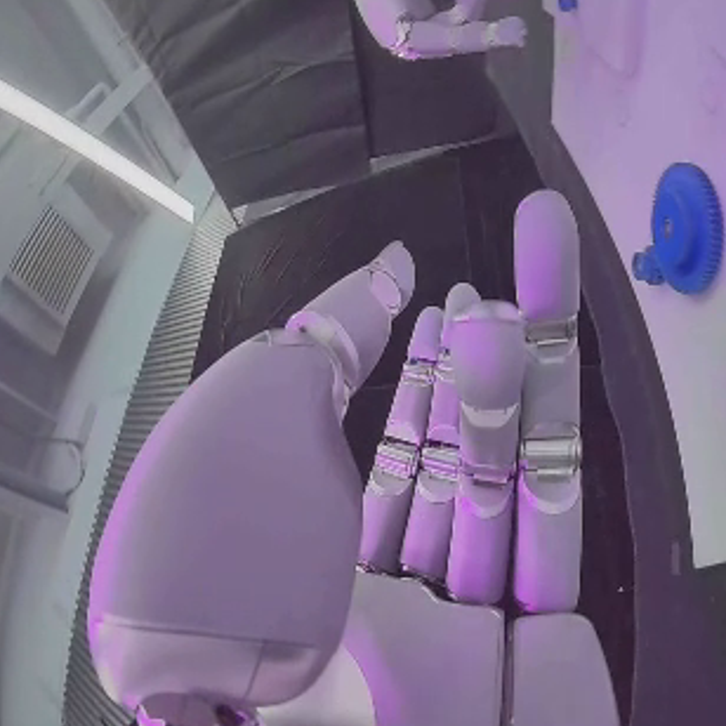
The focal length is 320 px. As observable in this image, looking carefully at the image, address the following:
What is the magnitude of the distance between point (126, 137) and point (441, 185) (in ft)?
8.186

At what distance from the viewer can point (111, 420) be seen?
138.0 centimetres

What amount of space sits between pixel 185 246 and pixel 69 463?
1.334 m

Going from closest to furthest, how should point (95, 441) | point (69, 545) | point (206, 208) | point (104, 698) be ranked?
point (104, 698)
point (69, 545)
point (95, 441)
point (206, 208)

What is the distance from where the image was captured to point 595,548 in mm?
578

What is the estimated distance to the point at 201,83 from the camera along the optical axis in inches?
37.07

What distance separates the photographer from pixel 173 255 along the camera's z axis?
6.155 feet

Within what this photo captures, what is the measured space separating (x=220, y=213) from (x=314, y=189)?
864mm

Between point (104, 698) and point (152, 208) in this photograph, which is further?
point (152, 208)

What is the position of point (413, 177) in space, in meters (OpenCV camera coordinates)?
(0.205, -0.581, 1.182)

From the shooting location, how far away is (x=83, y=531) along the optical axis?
1090 mm

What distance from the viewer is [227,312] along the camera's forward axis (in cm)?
132.3

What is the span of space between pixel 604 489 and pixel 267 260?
1.362 metres

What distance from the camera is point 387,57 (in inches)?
35.43

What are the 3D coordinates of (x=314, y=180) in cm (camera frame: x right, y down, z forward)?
(-20.1, -64.1, 130.8)

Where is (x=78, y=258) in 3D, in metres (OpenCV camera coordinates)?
(-1.892, -0.606, 1.588)

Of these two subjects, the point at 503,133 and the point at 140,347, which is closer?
the point at 503,133

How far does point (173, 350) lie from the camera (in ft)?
4.793

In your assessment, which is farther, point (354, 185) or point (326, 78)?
point (354, 185)

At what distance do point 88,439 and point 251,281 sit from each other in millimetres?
1216

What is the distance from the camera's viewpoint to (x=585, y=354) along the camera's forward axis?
75.3 centimetres

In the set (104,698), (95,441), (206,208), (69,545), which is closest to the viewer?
(104,698)

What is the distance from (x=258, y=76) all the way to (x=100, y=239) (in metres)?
1.684
